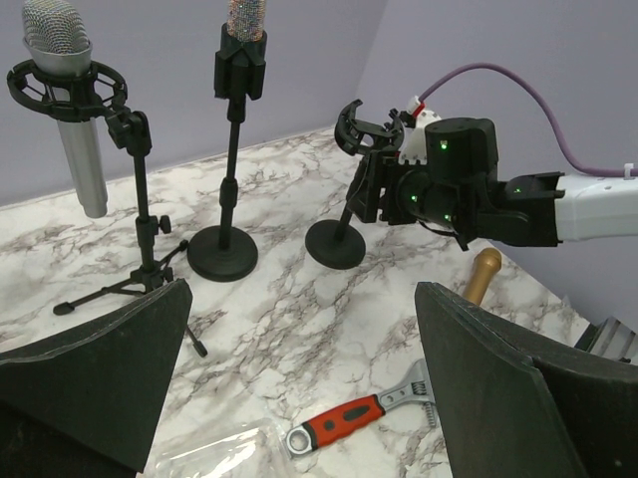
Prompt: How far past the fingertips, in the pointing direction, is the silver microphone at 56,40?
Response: 10 in.

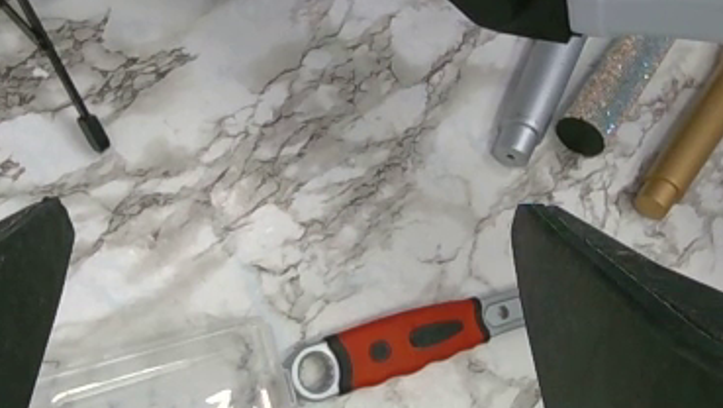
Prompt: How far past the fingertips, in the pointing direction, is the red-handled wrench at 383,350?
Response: 4 in.

